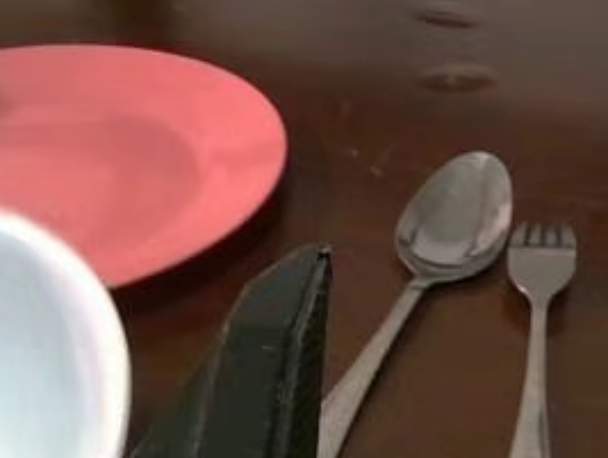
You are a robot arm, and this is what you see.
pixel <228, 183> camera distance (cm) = 36.3
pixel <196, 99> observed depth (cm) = 42.4
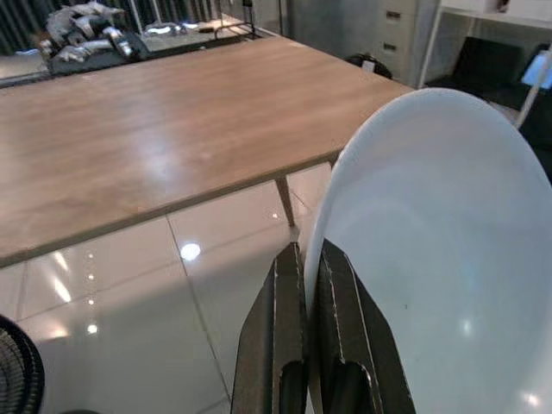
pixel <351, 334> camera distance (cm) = 6.9
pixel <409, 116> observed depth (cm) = 11.2
